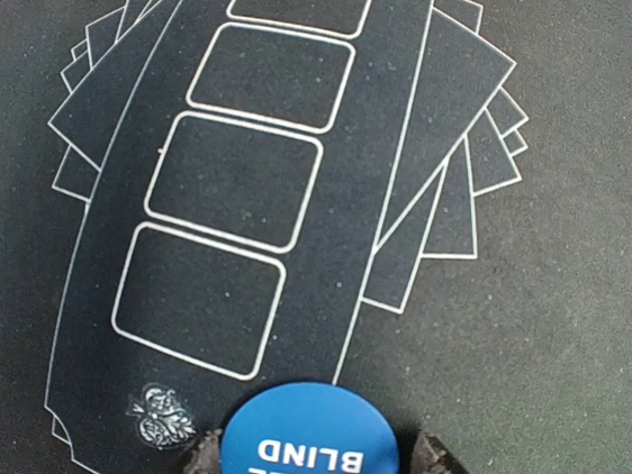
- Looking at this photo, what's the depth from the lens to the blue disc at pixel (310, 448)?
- 8.8 cm
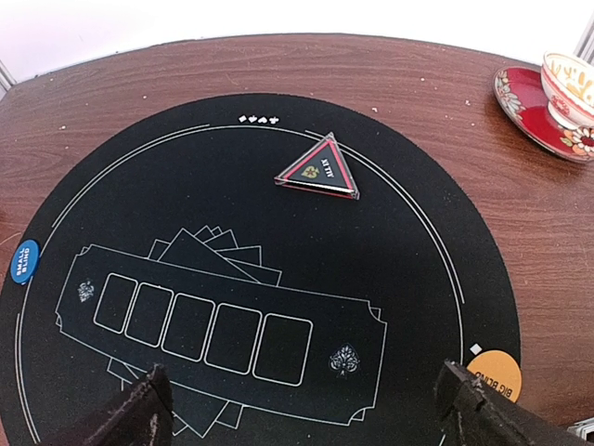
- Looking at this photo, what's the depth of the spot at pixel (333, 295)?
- 21.4 cm
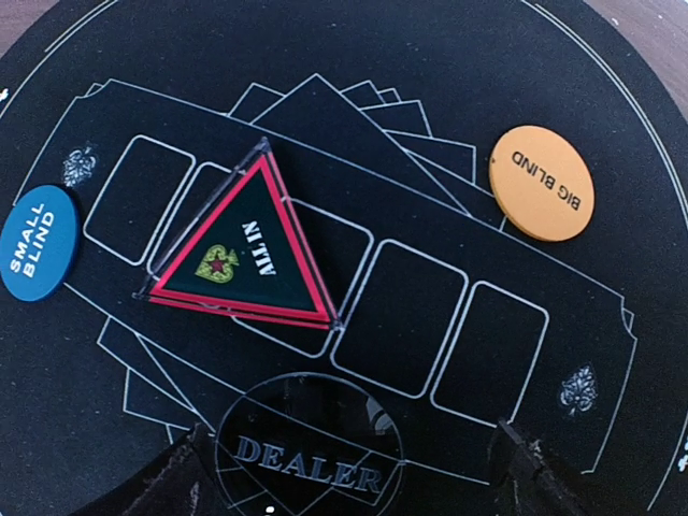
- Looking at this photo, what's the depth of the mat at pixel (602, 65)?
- 15.1 cm
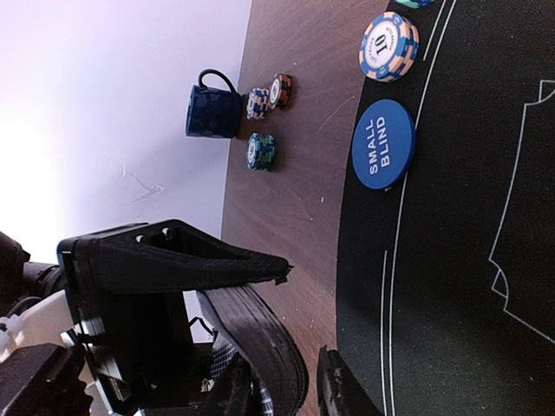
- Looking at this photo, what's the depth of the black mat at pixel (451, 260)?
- 10.6 cm
